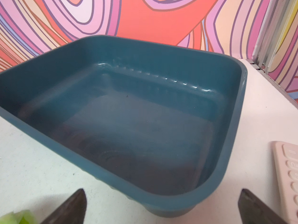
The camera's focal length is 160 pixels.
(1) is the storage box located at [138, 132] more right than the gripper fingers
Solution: no
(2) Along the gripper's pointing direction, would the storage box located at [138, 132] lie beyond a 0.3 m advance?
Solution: no
